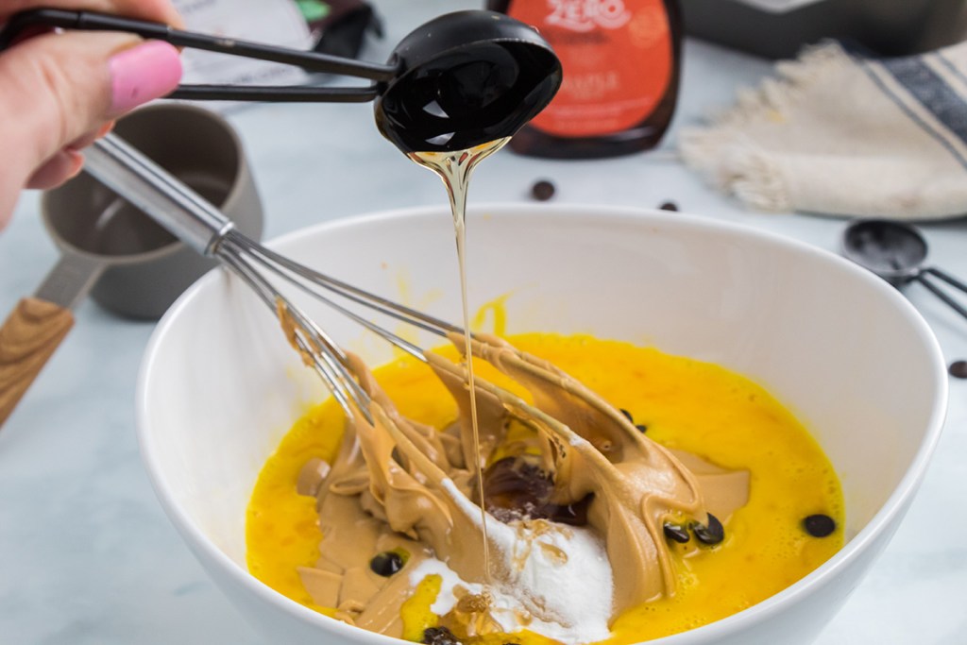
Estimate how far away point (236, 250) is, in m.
0.407
